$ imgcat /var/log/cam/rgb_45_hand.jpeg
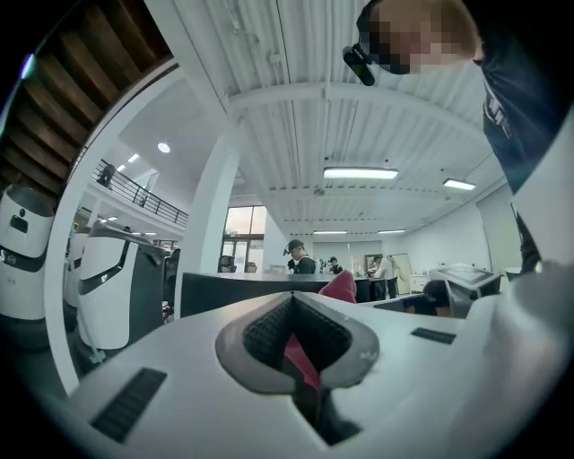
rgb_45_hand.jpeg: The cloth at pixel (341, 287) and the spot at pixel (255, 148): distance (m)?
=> 2.16 meters.
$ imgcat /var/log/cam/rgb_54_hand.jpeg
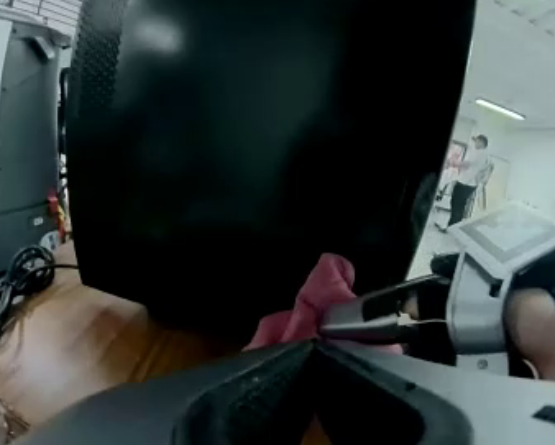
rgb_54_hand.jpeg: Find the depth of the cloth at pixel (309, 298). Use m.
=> 0.21 meters.
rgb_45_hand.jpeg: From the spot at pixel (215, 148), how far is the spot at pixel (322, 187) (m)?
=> 2.12 meters.
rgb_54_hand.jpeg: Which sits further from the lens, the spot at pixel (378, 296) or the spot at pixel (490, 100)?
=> The spot at pixel (490, 100).
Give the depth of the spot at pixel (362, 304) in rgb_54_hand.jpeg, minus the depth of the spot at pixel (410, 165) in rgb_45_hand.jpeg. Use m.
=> -1.72 meters.
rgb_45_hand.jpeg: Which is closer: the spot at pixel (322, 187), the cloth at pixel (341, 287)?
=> The cloth at pixel (341, 287).
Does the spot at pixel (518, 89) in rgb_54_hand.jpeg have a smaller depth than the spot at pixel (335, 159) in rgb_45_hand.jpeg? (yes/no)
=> No.
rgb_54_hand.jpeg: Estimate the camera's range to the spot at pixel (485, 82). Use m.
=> 3.18 meters.
